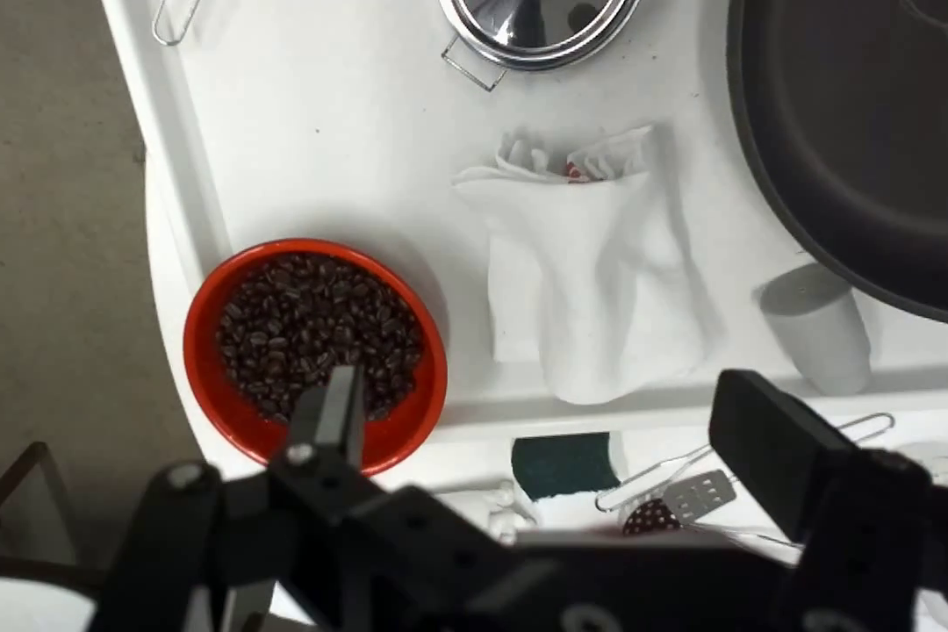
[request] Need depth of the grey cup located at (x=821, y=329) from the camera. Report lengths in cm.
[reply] 35.0 centimetres
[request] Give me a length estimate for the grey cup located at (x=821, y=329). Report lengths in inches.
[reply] 3.1 inches
